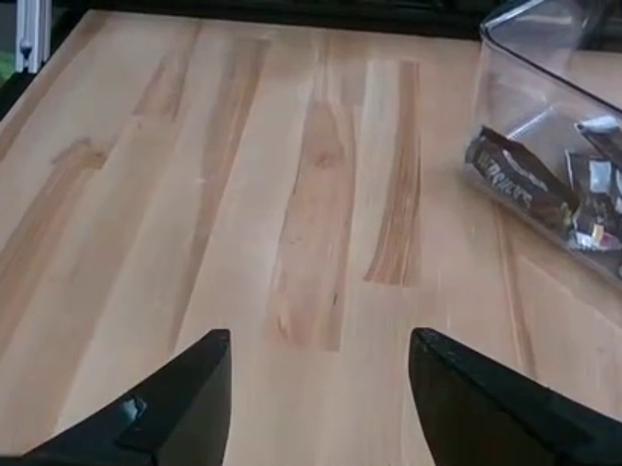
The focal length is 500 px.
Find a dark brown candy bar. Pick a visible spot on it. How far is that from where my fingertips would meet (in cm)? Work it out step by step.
Where the fingertips would meet: at (335, 355), depth ≈ 10.9 cm
Dark brown candy bar: at (500, 159), depth ≈ 31.8 cm
Ahead = object depth − fingertip depth = 31.8 − 10.9 = 20.9 cm
Right of the fingertips ≈ 12.6 cm
Down from the fingertips ≈ -9.0 cm
Straight-line distance = √(ahead² + right² + down²) = √(20.9² + 12.6² + (-9.0)²) = 26.0 cm
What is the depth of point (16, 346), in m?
0.27
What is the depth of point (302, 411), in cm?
24.6
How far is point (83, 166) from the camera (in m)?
0.35
